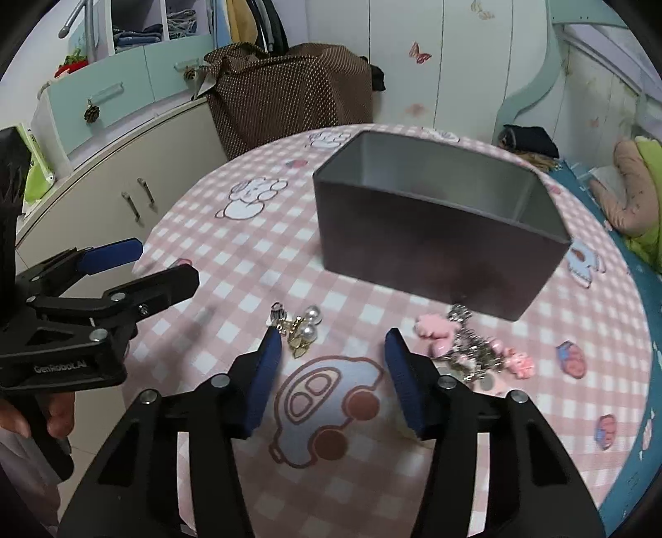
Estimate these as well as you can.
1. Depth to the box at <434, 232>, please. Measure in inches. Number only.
4.6
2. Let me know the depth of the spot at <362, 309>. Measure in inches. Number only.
5.9
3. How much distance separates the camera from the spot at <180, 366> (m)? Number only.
0.127
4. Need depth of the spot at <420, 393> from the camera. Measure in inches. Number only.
2.9
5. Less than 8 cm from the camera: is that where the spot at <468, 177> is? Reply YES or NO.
NO.
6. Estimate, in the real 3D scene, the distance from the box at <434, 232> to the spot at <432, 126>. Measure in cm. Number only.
150.1
